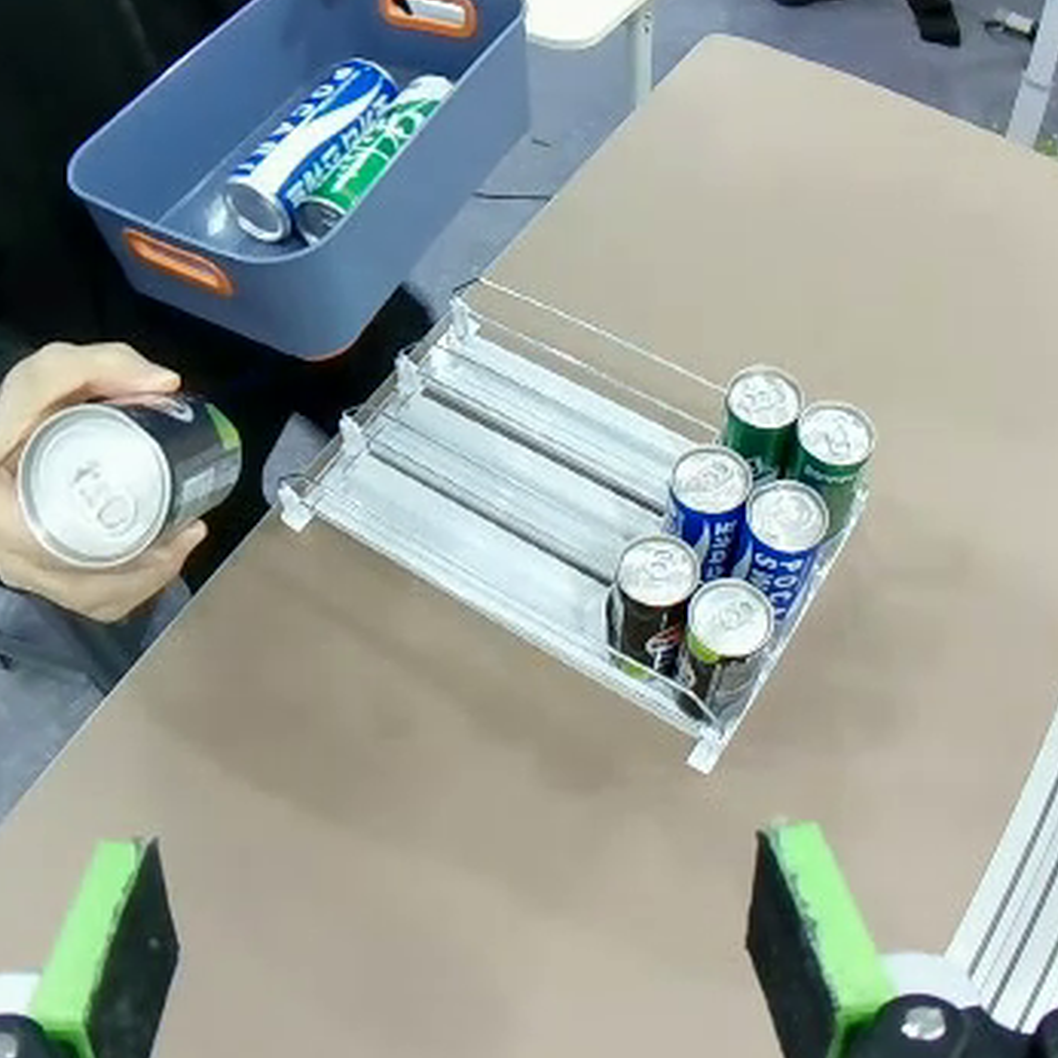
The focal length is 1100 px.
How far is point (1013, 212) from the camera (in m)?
0.972
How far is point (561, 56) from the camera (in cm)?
254.4
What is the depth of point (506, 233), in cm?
221.2
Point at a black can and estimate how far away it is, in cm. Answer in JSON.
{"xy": [658, 570], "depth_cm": 66.3}
